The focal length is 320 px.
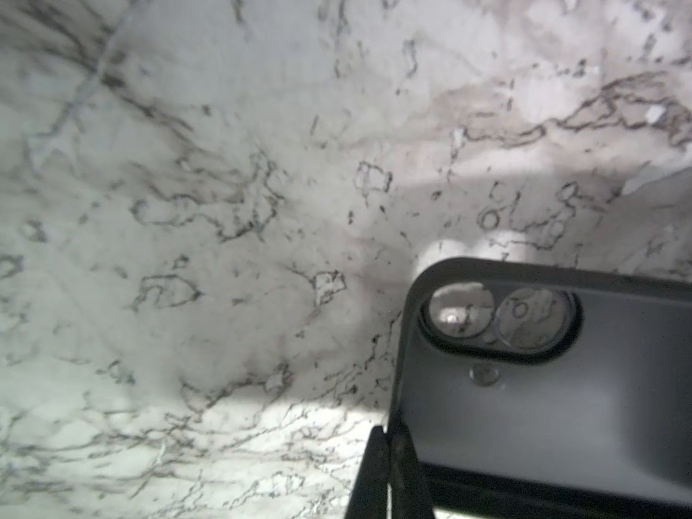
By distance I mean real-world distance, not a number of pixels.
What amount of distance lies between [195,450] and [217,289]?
0.05 m

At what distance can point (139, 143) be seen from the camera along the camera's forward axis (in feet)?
0.24

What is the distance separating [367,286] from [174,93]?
5.8 cm

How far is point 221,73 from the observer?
2.65 inches

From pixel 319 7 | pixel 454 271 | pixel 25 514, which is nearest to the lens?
pixel 319 7

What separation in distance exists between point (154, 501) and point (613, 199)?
0.17 metres

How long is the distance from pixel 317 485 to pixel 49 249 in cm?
10.2

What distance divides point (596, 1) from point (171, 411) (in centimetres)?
14.4

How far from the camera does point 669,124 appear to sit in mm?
73

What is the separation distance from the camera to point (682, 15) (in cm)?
6.5

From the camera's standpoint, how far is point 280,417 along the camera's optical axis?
0.337 ft

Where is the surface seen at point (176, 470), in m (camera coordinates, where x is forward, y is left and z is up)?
(0.108, 0.053, -0.063)

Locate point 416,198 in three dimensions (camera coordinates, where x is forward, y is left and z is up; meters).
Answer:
(0.078, -0.018, 0.014)

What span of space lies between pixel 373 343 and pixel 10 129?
9.0 cm

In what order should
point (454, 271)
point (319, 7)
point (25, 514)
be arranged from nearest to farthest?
1. point (319, 7)
2. point (454, 271)
3. point (25, 514)

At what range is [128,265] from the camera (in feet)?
0.27

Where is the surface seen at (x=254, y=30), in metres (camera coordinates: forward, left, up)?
(0.065, 0.017, 0.041)

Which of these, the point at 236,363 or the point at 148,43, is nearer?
the point at 148,43

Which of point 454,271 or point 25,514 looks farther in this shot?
point 25,514

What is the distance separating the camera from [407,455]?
8.1cm

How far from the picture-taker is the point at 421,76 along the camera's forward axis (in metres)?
0.07

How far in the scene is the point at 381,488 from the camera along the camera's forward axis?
6.8cm

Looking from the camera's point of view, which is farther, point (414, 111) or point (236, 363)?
point (236, 363)
